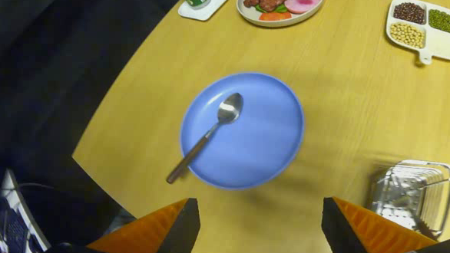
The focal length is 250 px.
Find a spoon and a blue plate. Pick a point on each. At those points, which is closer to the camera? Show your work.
Spoon: pixel (230, 105), depth ~ 40.9 cm
Blue plate: pixel (247, 153), depth ~ 36.9 cm
Compare the depths: 36.9 < 40.9
Closer to the camera: blue plate
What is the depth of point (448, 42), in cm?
34.7
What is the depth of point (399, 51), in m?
0.39
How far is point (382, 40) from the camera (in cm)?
41.2
